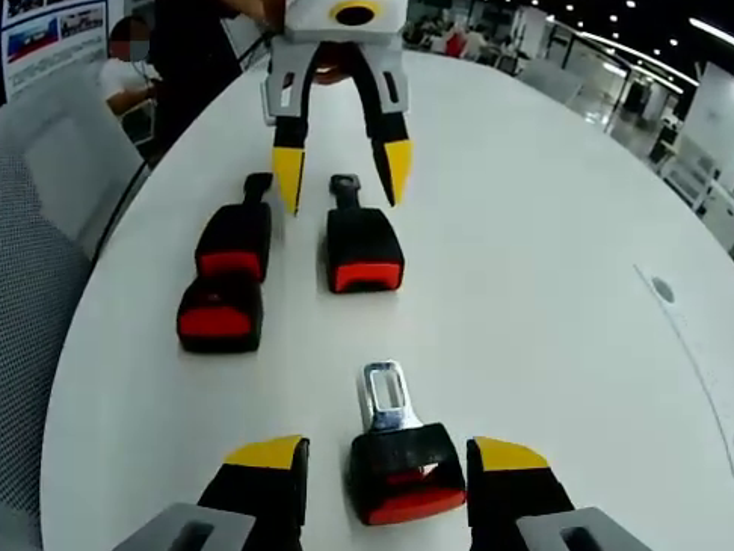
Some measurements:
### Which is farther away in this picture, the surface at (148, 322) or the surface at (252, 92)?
I'd go with the surface at (252, 92).

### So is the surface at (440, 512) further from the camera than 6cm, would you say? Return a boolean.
true

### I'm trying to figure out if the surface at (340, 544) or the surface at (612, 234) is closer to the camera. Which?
Going with the surface at (340, 544).

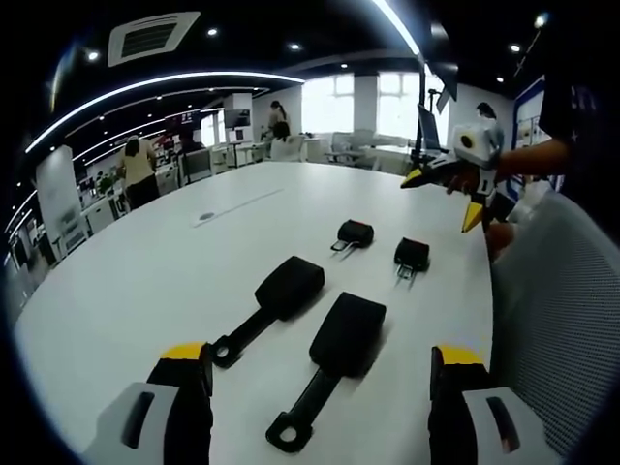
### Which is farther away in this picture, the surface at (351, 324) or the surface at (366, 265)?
I'd go with the surface at (366, 265).

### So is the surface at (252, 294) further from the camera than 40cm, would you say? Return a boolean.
false

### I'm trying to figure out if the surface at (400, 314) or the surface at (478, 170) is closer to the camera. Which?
Going with the surface at (400, 314).

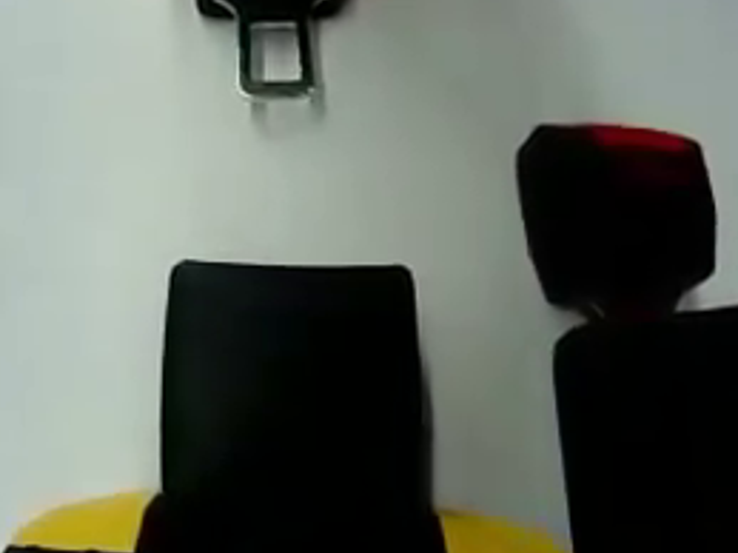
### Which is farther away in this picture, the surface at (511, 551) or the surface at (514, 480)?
I'd go with the surface at (514, 480).

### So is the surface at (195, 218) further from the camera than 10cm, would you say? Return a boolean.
true

